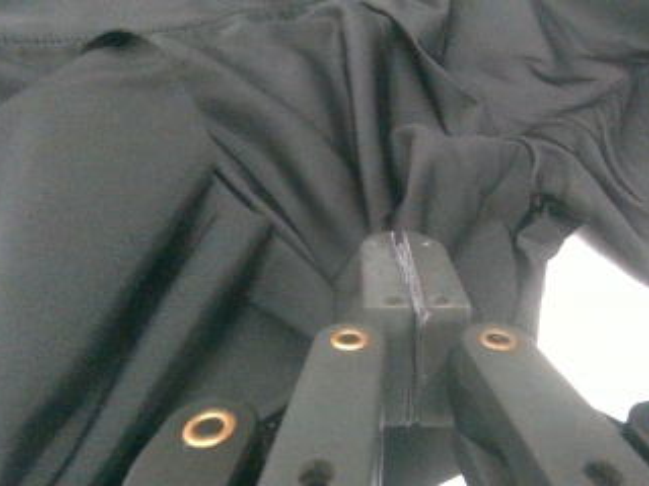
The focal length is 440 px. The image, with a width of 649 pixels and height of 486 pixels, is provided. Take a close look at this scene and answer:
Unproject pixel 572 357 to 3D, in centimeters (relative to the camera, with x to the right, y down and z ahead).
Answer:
(9.0, 4.1, 15.2)

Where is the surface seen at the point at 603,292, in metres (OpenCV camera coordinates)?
(0.110, 0.020, 0.165)

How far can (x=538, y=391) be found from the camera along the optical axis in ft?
0.19

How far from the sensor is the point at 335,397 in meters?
0.06

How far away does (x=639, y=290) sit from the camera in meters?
0.17

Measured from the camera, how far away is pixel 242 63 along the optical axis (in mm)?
173

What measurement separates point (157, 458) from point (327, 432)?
0.80 inches

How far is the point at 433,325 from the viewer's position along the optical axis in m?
0.08

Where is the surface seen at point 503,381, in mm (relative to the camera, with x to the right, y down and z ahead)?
(26, 20, 61)

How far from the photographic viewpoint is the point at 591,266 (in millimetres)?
168

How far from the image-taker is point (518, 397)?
0.06 m

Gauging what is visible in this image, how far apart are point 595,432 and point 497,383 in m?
0.01

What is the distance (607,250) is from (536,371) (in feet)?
0.46

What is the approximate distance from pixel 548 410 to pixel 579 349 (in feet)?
0.39

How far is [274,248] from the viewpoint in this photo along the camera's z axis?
133 millimetres

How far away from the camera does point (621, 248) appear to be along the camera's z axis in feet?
0.56
